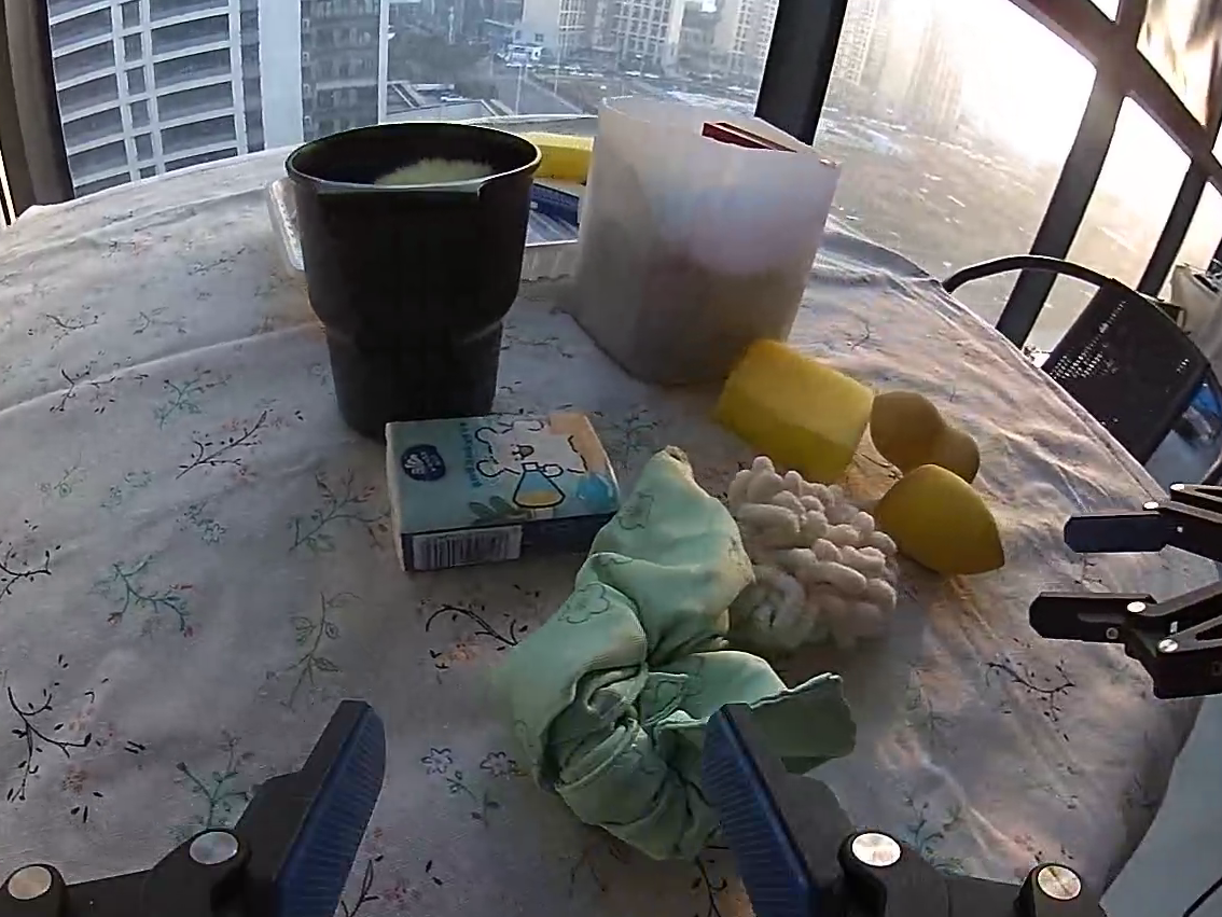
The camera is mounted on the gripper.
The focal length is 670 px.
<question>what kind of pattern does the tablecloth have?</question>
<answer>it has little sprigs of branches, leaves and flowers scattered over it.</answer>
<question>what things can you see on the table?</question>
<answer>there's a dark bin, a cloudy plastic container, a small printed box, a bunched-up cloth, a fluffy scrubber and a few sponges.</answer>
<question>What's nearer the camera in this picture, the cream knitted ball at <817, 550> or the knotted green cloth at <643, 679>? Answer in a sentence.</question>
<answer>The nearer one is the knotted green cloth.</answer>
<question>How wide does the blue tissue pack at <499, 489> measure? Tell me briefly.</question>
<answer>0.075 meters or so.</answer>
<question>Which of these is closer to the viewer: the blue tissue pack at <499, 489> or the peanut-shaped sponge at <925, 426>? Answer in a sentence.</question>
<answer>The blue tissue pack is in front.</answer>
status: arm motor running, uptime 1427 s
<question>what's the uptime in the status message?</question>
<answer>1427 s</answer>
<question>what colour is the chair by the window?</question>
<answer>the chair is black.</answer>
